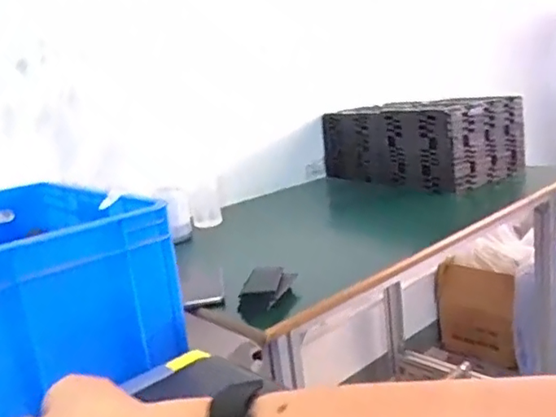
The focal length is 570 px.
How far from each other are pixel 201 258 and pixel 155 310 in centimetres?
42.1

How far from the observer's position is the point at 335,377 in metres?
1.794

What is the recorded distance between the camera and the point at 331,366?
177.6cm

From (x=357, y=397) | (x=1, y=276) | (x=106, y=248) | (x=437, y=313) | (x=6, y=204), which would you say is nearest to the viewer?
(x=357, y=397)

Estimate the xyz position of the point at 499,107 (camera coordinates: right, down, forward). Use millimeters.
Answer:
(479, -219, 1237)

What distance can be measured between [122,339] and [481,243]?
52.01 inches

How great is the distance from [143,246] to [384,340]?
4.060ft

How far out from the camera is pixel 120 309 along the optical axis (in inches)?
27.21

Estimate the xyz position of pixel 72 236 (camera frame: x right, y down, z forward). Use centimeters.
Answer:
(-23.1, 3.2, 64.3)

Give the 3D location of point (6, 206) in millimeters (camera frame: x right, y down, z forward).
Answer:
(-475, -4, 1003)

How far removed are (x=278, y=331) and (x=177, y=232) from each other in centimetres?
43.3

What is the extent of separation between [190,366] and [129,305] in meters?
0.143

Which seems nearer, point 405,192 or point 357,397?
point 357,397

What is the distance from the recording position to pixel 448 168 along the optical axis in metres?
1.218

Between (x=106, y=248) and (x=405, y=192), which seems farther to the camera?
(x=405, y=192)

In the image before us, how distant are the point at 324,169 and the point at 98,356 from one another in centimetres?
96.9

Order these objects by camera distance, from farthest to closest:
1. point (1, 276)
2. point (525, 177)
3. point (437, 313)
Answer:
point (437, 313), point (525, 177), point (1, 276)

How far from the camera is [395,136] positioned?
1294mm

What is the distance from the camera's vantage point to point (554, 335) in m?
1.648

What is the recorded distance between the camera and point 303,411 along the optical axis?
0.295 m

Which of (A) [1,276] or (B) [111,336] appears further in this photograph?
(B) [111,336]

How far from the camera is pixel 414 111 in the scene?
4.209 ft

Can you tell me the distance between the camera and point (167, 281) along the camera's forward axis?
0.739 metres
